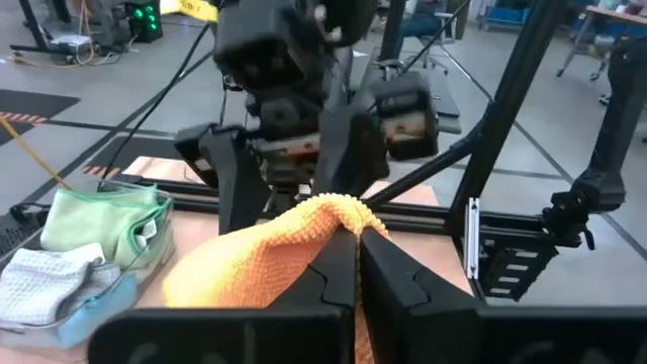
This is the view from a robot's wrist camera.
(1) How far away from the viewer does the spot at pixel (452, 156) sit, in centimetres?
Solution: about 58.1cm
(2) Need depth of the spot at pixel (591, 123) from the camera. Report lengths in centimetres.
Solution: about 341.3cm
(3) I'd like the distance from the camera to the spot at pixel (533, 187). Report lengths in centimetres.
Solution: about 236.7cm
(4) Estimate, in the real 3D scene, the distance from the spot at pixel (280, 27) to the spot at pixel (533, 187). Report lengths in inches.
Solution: about 105.7in
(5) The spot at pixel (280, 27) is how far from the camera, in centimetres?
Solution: about 16.7cm
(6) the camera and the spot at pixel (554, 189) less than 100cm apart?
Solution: no
